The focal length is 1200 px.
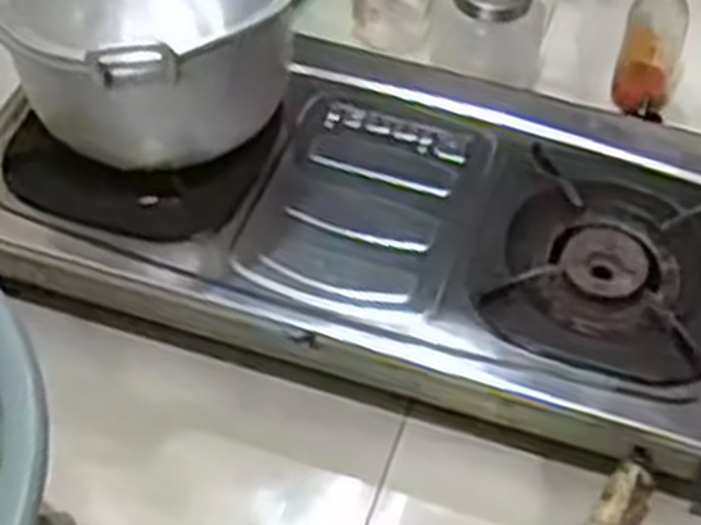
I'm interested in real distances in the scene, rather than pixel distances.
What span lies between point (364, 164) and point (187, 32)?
0.201 metres

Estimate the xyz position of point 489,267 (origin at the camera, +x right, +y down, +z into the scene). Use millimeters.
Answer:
(116, 4, 993)

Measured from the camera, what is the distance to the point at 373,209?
1031 mm

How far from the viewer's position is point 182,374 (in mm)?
1049

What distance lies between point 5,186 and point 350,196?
0.992 ft

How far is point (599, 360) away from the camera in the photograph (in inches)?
37.47

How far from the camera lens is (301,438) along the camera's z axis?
1.041m

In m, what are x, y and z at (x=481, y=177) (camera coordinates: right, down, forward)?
(0.115, -0.074, 1.039)

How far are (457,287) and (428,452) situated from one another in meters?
0.147

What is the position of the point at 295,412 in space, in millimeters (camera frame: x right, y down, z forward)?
(-47, 130, 1046)

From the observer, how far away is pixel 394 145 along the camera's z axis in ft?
3.523

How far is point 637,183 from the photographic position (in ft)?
3.380

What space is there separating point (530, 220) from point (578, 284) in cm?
6.8

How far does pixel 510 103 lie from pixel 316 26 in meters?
0.323

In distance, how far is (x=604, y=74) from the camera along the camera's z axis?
1307 mm

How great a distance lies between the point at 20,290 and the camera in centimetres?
104.0

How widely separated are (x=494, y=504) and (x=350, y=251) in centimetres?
24.2

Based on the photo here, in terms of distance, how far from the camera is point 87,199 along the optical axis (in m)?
1.053
